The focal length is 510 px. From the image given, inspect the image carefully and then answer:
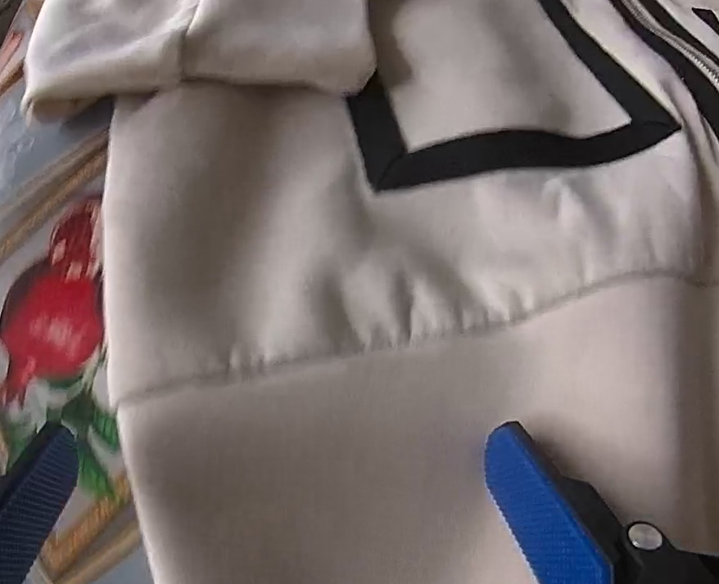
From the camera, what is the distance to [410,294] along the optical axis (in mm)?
130

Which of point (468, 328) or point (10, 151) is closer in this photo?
point (468, 328)

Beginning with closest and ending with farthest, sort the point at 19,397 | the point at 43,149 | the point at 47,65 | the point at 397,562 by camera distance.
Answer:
1. the point at 397,562
2. the point at 19,397
3. the point at 47,65
4. the point at 43,149

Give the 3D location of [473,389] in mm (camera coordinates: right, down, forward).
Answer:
(28, 23, 119)

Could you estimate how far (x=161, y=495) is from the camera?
0.107 metres

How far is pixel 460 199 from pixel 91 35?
0.493ft

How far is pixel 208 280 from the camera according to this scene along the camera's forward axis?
0.429 feet

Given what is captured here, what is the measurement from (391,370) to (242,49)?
0.118 metres

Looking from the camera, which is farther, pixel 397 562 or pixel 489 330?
pixel 489 330

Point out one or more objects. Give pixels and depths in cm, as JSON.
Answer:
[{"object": "fruit-patterned desk", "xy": [13, 264], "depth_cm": 14.6}]

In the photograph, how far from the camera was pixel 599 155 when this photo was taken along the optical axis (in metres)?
0.146

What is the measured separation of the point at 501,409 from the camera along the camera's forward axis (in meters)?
0.117

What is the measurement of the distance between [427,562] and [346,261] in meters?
0.080

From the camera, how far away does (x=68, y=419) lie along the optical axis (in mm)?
124

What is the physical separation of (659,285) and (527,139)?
6.3 centimetres

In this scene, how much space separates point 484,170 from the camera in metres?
0.148

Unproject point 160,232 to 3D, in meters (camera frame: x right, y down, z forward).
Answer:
(-0.056, -0.017, 0.135)

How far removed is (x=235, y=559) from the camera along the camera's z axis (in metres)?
0.103
